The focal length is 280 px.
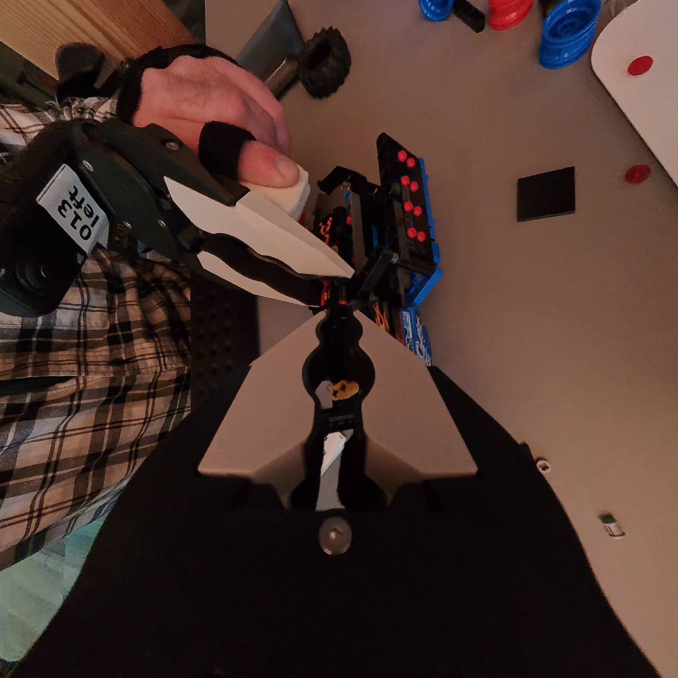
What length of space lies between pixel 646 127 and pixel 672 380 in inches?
6.02

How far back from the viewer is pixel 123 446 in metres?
0.309

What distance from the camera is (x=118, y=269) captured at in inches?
13.60

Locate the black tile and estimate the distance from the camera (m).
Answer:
(545, 194), 0.197 m

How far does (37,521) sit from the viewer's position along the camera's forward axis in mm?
257

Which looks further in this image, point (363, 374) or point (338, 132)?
point (338, 132)

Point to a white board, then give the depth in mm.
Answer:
(642,110), 176 mm

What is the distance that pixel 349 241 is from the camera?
16.3cm

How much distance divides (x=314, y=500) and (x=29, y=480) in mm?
248

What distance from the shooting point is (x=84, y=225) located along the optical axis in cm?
16.7

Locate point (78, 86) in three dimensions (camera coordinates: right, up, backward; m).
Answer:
(-0.413, 0.400, -0.451)

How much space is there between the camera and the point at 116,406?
302 mm

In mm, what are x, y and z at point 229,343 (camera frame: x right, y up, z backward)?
(-118, -4, -307)

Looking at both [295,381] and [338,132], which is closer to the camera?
[295,381]

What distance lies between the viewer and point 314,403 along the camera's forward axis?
0.263 ft

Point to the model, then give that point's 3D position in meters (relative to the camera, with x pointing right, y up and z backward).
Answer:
[403,220], at (0.035, 0.065, -0.155)

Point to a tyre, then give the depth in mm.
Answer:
[322, 62], 284 mm

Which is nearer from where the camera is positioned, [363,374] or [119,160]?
[363,374]

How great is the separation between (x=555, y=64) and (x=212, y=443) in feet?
1.034

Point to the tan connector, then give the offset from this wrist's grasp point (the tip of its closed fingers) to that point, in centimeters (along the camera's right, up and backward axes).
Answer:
(345, 388), offset (0.3, -4.1, 0.6)

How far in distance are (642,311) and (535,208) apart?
91mm

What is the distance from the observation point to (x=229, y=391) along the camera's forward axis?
0.275 ft
